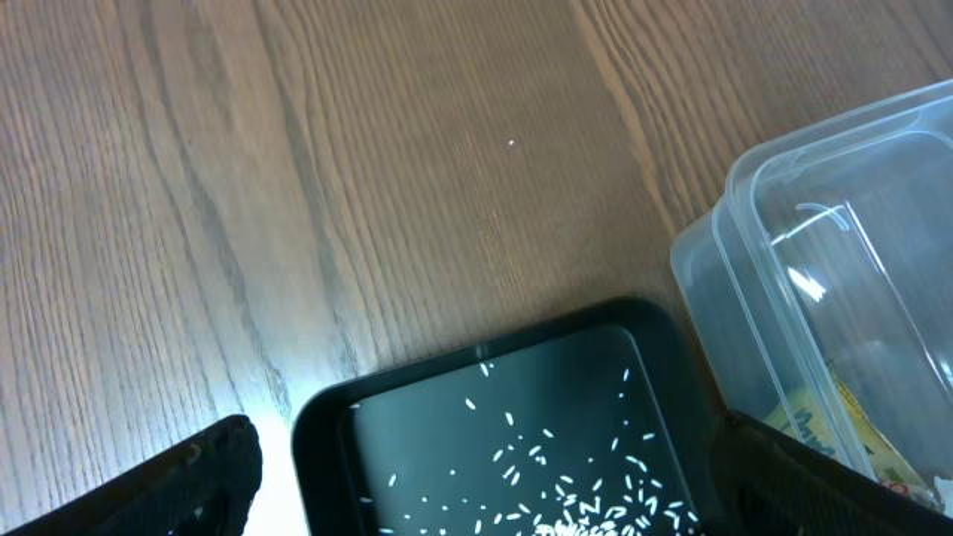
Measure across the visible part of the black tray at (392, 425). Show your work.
Real size ≈ 20.7 cm
Edges: (294, 427), (716, 415)
Size in the image = √((716 − 294)² + (427 − 415)²) = 422 px
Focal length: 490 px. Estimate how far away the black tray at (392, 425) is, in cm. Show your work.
Distance = focal length × real size / size in the image = 490 × 20.7 / 422 = 24.0 cm
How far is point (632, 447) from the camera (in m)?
0.255
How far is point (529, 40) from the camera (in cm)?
30.1
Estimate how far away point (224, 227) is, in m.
0.280
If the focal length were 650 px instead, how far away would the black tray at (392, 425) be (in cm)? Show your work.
Distance = focal length × real size / size in the image = 650 × 20.7 / 422 = 31.9 cm
